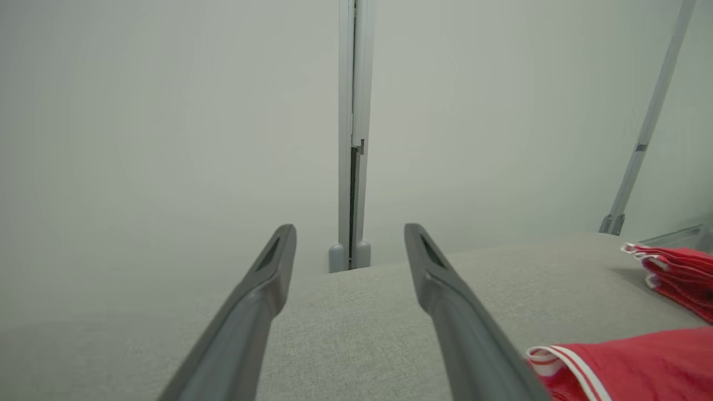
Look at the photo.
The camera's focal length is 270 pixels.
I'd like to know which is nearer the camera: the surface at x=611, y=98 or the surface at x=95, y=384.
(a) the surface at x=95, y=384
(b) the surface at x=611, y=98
(a)
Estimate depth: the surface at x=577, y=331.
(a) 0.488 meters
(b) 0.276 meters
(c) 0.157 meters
(b)
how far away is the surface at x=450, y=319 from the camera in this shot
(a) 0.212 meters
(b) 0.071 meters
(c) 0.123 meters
(b)
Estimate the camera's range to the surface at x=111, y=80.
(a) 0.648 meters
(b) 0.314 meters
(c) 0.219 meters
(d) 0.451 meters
(d)
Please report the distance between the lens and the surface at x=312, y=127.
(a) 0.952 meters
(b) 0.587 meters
(b)
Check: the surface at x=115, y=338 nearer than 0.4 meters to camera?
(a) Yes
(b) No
(a)
